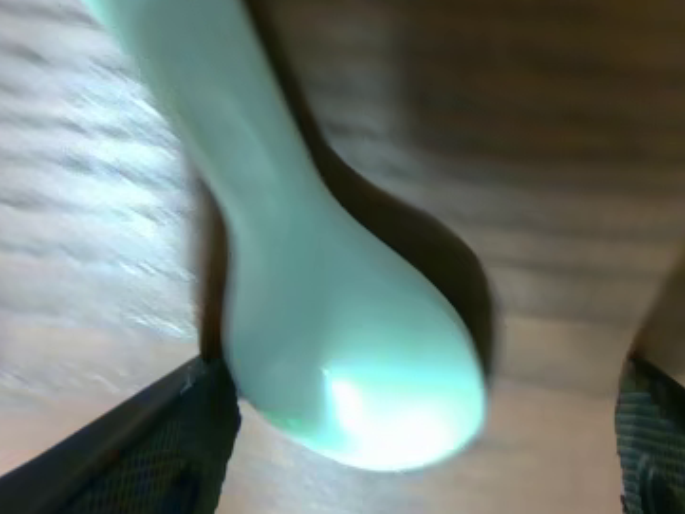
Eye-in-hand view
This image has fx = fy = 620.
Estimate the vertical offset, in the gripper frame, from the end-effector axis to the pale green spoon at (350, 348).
Up 1.4cm
